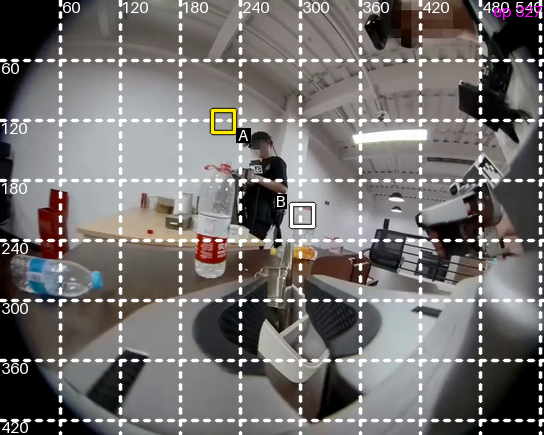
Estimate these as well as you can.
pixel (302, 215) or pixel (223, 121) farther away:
pixel (302, 215)
